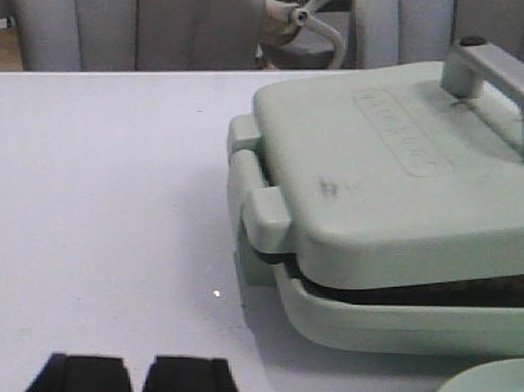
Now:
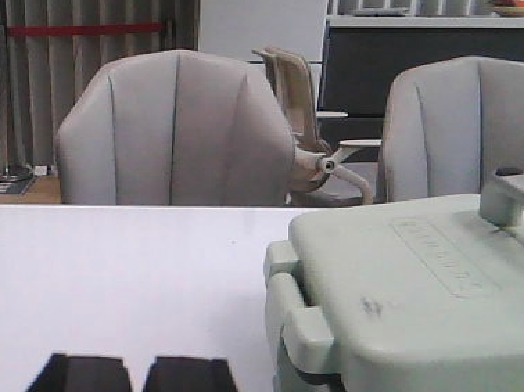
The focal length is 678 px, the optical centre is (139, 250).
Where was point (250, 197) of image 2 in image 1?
[219, 56]
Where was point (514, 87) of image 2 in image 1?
out of view
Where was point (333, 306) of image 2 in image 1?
[291, 186]
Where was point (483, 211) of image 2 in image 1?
[444, 81]
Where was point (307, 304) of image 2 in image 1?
[267, 182]
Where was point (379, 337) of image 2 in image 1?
[334, 219]
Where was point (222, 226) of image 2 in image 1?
[188, 93]
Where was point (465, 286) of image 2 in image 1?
[421, 164]
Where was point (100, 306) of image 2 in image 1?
[65, 183]
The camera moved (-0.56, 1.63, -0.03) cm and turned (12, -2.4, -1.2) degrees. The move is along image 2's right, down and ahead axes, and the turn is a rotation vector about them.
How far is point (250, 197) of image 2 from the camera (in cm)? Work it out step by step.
In image 1: (219, 56)
Lens distortion: small
With the camera's turn undone = (219, 56) rotated by (-12, 2.4, 1.2) degrees = (247, 204)
Parallax in y = 204 - 197 = 7 px, too small to triangulate
Depth ≈ 140.6 cm
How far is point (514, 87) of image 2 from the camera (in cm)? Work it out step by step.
In image 1: out of view, so can't triangulate
Depth ≈ 133.8 cm
